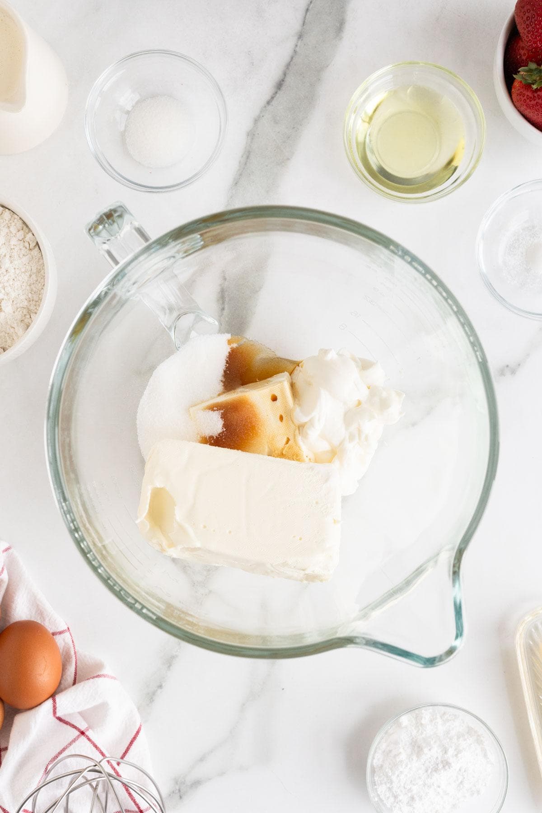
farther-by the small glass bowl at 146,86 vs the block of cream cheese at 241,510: 4in
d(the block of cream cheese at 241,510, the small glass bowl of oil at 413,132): 10in
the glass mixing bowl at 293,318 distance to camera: 23in
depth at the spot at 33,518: 24in
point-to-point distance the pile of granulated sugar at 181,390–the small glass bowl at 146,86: 8in
